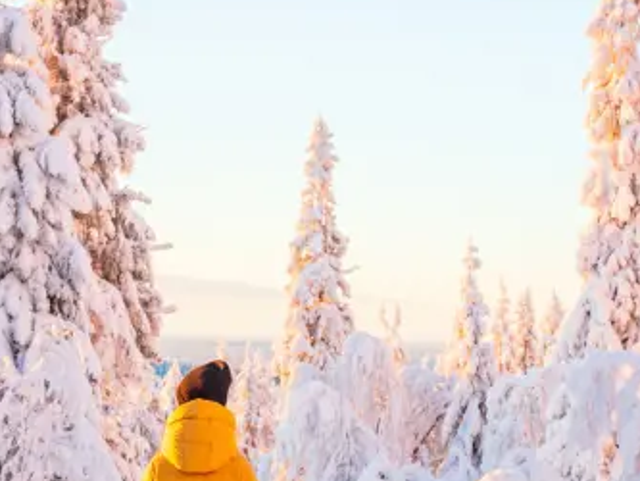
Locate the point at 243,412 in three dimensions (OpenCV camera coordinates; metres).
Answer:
(-5.63, 12.52, 61.77)

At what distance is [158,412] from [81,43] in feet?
24.9

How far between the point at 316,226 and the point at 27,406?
17.7 meters

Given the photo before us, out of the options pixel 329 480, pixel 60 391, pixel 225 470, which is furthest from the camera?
pixel 329 480

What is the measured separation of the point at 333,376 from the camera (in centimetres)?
2485

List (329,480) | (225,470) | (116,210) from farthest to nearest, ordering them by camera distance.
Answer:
(329,480) > (116,210) > (225,470)

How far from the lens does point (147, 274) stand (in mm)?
17054

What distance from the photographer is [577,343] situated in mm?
20703

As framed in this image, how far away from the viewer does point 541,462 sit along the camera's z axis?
13642 millimetres

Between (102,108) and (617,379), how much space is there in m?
10.3

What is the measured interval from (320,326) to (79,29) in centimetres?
1370

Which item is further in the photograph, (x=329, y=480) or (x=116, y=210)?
(x=329, y=480)

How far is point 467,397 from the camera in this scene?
32.7 metres

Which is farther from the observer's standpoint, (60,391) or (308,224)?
(308,224)

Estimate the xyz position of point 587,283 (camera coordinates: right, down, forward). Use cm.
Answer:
(618, 108, 2124)

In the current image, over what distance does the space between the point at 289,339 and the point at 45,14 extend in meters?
14.6

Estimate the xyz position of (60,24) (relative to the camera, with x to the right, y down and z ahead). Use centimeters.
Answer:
(-489, -404, 1623)

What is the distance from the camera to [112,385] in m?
15.1

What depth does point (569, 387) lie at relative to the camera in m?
11.1

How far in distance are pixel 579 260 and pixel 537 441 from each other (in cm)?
606

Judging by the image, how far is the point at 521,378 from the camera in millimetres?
22860

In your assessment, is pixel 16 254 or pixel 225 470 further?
pixel 16 254

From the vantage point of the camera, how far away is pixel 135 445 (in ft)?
50.8
